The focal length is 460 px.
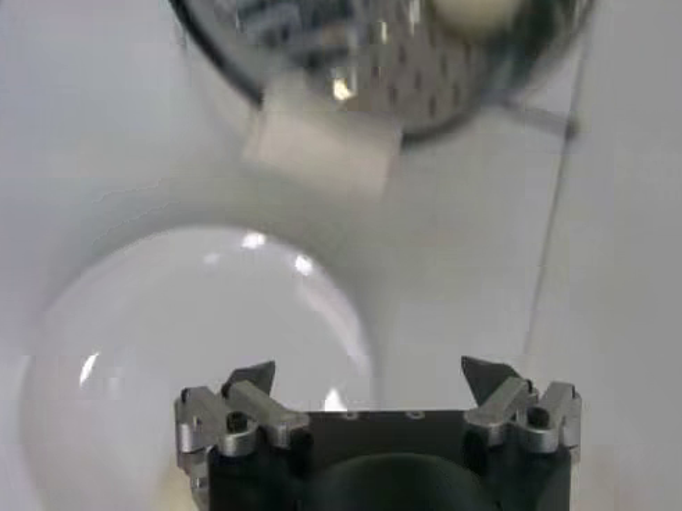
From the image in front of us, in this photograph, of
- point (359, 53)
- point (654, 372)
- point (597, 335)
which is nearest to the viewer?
point (359, 53)

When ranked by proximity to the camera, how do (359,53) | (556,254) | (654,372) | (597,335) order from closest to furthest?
(359,53)
(654,372)
(597,335)
(556,254)

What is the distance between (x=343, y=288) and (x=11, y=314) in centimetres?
29.7

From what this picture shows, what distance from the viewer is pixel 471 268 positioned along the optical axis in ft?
1.678

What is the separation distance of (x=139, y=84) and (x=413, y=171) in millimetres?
280

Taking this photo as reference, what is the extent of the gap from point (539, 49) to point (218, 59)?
0.218 metres

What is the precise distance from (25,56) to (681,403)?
2.043ft

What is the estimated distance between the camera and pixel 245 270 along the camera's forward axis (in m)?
0.435

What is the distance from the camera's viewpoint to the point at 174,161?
43.2 centimetres

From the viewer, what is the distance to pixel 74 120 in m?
0.411

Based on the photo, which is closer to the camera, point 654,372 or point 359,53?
point 359,53

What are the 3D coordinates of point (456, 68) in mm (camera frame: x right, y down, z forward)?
(88, -142, 348)

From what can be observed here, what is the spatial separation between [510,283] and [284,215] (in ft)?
0.889

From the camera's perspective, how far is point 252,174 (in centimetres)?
45.0

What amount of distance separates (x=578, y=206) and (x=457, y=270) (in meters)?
0.157

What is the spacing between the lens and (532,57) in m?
0.317

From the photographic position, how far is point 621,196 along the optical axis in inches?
17.98

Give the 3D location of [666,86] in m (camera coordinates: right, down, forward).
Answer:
(0.317, -0.165, 0.438)

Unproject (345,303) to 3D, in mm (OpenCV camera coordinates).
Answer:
(4, 47, 449)

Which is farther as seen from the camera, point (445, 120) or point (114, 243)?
point (114, 243)

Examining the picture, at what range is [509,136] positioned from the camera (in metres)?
0.527

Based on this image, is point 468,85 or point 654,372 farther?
point 654,372

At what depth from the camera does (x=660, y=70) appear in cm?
45.1
